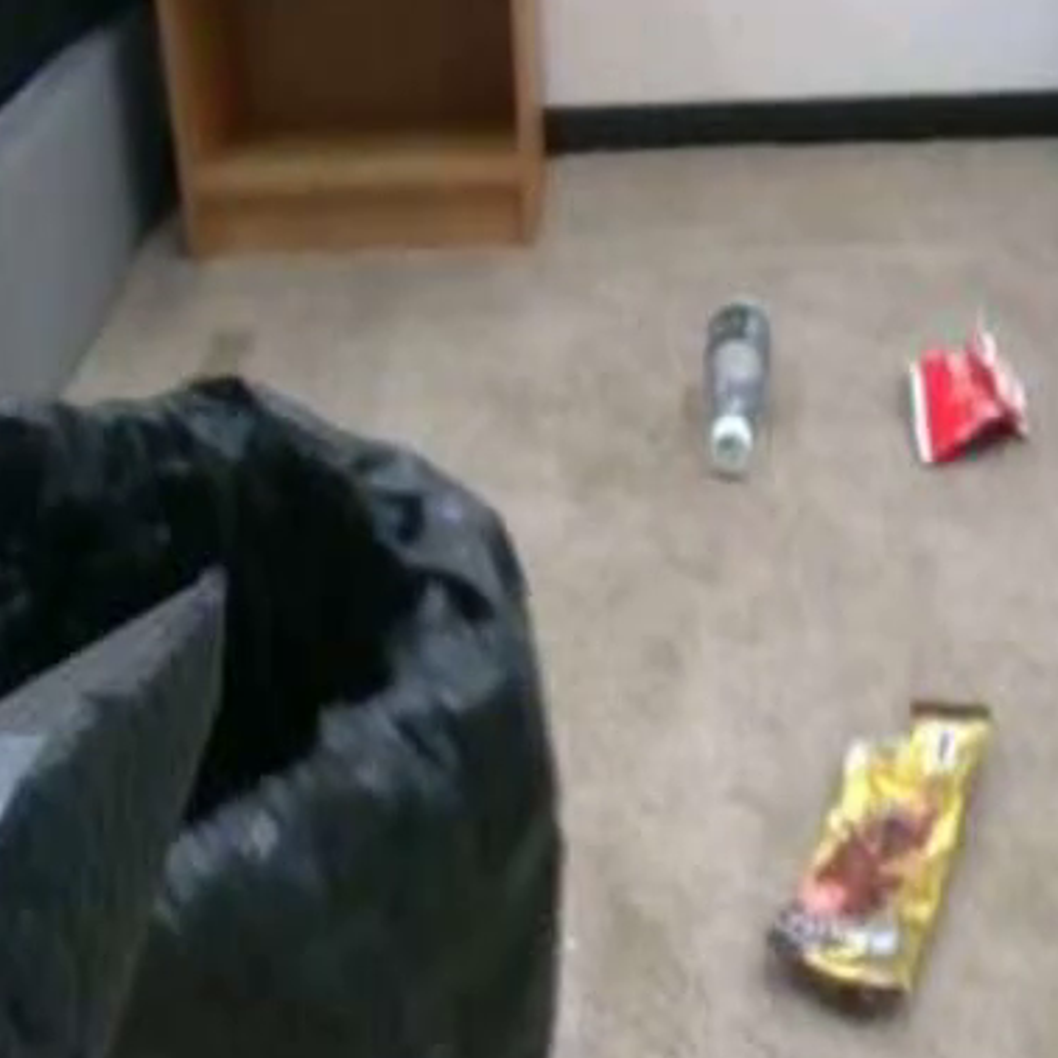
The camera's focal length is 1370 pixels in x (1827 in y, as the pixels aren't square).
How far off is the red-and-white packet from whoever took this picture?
around 115.1 cm
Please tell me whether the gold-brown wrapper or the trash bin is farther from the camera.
the gold-brown wrapper
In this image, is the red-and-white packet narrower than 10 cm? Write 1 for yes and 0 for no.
1
